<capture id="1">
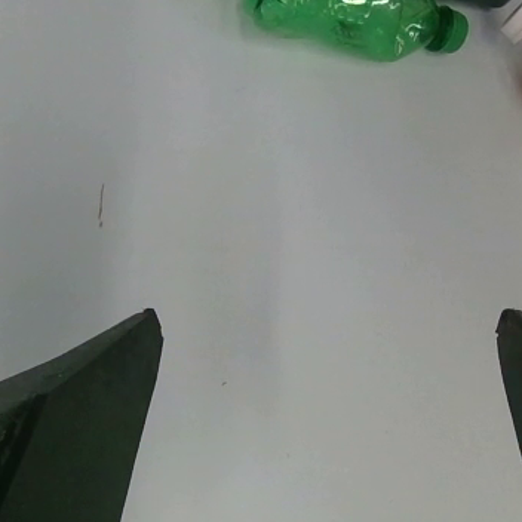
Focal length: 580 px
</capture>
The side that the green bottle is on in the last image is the right.
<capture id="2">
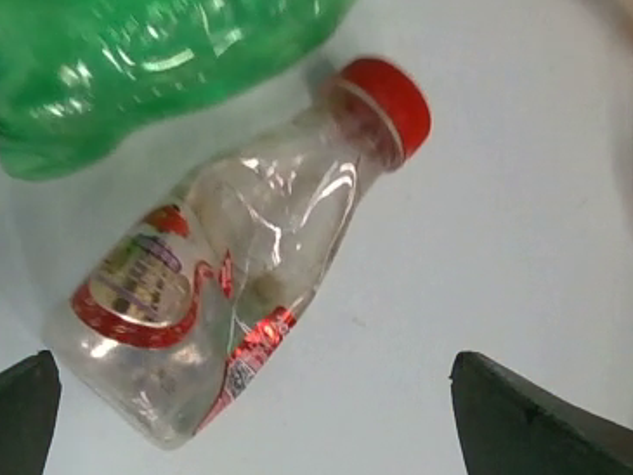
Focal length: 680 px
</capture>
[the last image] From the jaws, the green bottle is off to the left as seen in the photo.
